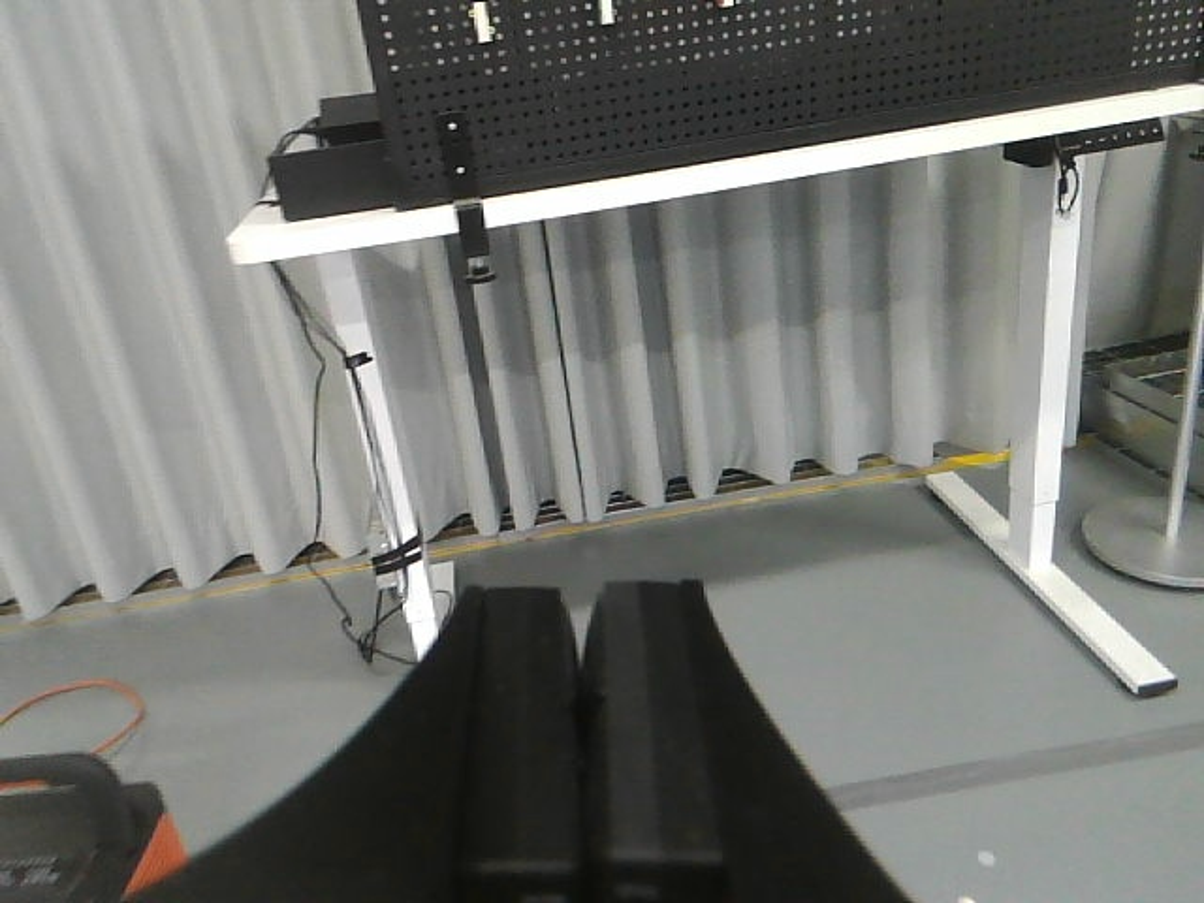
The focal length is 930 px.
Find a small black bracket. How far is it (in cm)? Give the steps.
Position in the image: (448, 123)
Edges: (450, 111), (480, 283)
Apparent span = sqrt((480 - 450)^2 + (283 - 111)^2) = 175 px
Physical span: about 18.5 cm
Distance from the camera = focal length * physical span / apparent span = 930 * 18.5 / 175 = 98.3 cm
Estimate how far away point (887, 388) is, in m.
1.993
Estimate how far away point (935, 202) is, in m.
1.820
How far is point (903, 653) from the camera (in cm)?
150.8
